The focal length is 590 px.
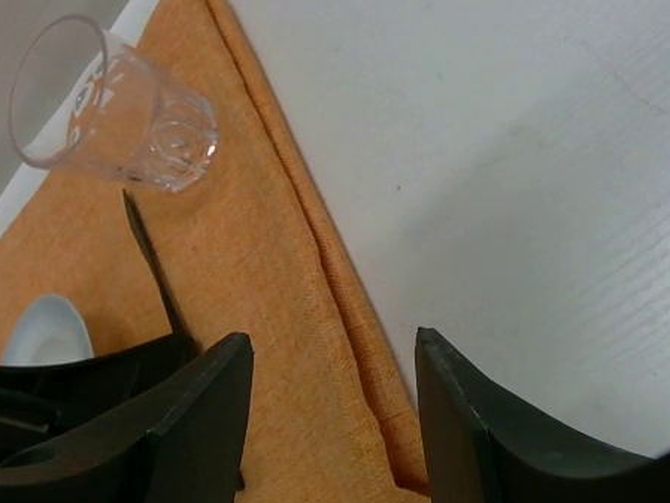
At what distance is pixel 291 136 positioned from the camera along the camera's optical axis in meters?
0.331

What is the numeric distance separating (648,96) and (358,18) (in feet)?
0.524

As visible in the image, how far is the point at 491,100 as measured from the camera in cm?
25.3

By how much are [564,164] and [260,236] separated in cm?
15.8

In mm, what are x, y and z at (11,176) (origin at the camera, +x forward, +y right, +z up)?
(611, -331, 76)

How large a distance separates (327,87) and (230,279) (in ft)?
0.387

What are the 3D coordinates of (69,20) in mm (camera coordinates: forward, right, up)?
(308, -136, 119)

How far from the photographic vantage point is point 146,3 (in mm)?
475

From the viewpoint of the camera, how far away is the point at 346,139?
30.4 centimetres

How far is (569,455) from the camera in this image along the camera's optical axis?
0.069 meters

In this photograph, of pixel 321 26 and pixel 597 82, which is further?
pixel 321 26

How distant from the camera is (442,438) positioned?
4.03 inches

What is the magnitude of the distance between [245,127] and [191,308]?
109mm

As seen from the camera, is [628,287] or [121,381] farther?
[121,381]

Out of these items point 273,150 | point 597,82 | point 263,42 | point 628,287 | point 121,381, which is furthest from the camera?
point 263,42

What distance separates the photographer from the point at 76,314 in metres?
0.355

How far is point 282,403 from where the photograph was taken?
28.4cm

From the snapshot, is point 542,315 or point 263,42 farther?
point 263,42

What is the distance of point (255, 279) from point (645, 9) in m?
0.214

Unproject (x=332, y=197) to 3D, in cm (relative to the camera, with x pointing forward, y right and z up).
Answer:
(30.3, -0.1, 2.7)

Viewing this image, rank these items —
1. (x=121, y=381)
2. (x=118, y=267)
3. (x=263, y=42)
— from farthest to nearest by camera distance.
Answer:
(x=118, y=267), (x=263, y=42), (x=121, y=381)

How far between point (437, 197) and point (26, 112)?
23.5cm

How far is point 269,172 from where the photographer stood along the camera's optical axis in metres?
0.305
